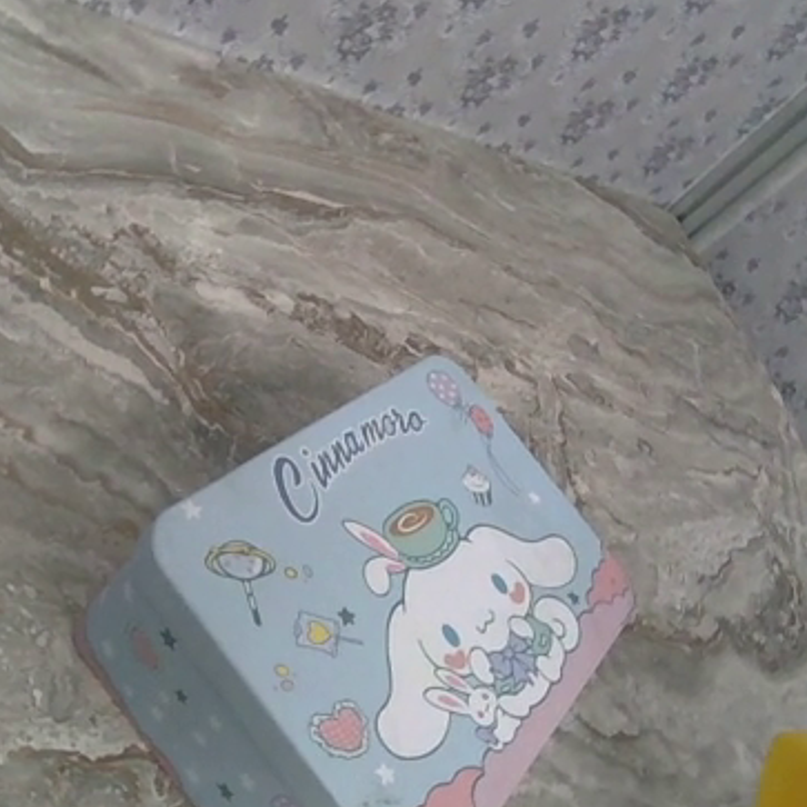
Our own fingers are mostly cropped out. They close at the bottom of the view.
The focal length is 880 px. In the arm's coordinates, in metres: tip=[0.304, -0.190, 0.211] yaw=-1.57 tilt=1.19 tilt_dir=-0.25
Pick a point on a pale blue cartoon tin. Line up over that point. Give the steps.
Pale blue cartoon tin: at (350, 636)
Spot straight below the gripper: below the picture
Gap right in the picture ~ 0.082 m
Gap up in the picture ~ 0.090 m
Picture right, in the arm's axes = (cos(yaw), sin(yaw)) = (cos(-1.57), sin(-1.57)) = (0.001, -1.000)
Picture up, in the arm's axes = (-sin(yaw), cos(yaw)) = (1.000, 0.001)
Move = gap right * picture right + gap up * picture up = 0.082 * (0.001, -1.000) + 0.090 * (1.000, 0.001) = (0.090, -0.082) m
Target = tip + move = (0.304, -0.190) + (0.090, -0.082) = (0.394, -0.272) m
Distance to move = sqrt(0.090**2 + (-0.082)**2) = 0.122 m
Lined up before moving (within 0.02 m)? 0.122 >= 0.02, so no
